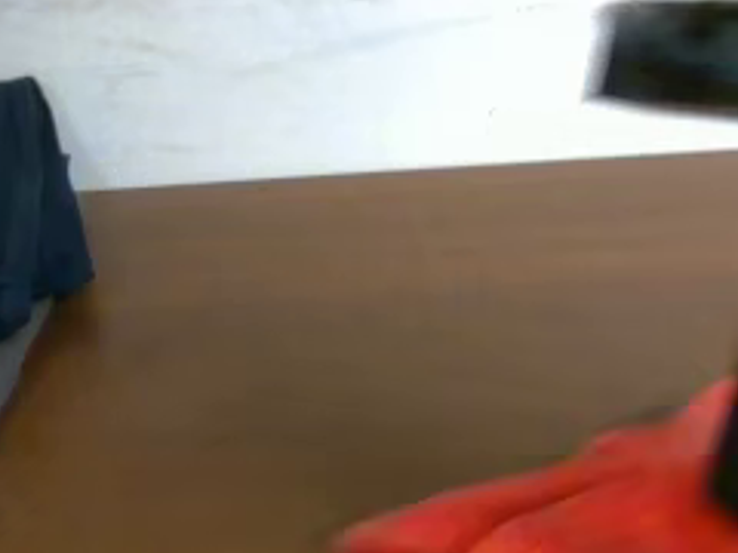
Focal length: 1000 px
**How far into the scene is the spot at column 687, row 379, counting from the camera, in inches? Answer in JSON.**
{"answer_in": 17.3}

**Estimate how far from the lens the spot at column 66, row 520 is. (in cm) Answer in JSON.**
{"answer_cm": 34.8}

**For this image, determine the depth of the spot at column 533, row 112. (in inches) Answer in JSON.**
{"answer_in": 24.9}

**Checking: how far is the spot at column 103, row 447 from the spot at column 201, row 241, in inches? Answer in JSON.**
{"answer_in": 7.3}

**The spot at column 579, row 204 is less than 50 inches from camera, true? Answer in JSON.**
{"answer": true}

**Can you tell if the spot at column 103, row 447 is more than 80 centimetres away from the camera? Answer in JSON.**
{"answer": false}

